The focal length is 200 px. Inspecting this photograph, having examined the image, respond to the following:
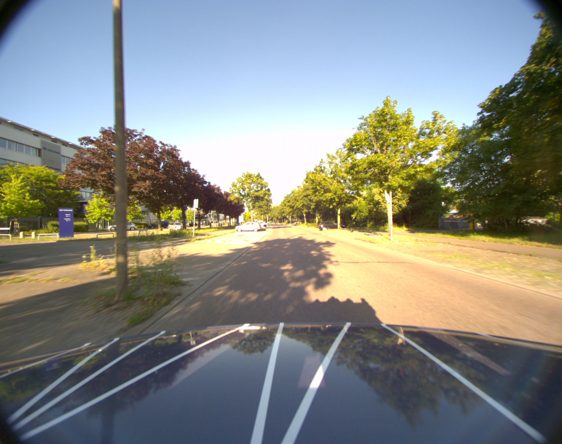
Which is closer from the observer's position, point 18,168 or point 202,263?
point 202,263

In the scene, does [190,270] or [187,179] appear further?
[187,179]

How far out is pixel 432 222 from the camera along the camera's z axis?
82.2 ft

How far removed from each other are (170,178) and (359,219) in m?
30.8

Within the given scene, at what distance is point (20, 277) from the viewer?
5.72m

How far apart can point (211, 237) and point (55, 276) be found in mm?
13041

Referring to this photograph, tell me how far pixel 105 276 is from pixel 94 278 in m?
0.26

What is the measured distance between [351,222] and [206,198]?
91.9ft

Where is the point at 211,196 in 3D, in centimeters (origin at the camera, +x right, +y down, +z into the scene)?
(-1361, -544, 3823)

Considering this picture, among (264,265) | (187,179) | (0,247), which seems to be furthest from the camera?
(187,179)

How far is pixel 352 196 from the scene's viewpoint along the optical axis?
24.9 m

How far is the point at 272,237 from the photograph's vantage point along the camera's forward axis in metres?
20.5

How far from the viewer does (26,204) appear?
928 inches

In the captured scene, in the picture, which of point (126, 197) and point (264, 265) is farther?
point (126, 197)

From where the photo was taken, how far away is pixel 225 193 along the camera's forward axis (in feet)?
187

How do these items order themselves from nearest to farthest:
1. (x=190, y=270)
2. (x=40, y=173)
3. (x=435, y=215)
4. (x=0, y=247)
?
(x=190, y=270) → (x=0, y=247) → (x=435, y=215) → (x=40, y=173)

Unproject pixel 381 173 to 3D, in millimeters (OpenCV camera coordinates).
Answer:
(7262, -3725, 14471)

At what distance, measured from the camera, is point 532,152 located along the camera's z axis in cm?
1010

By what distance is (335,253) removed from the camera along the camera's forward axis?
32.5 ft

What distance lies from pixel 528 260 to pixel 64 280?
15.9 m

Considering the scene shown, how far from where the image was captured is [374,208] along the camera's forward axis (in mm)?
30331

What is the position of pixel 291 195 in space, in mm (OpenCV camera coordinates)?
(2933, -8802, 59428)

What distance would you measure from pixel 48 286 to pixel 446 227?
104 ft
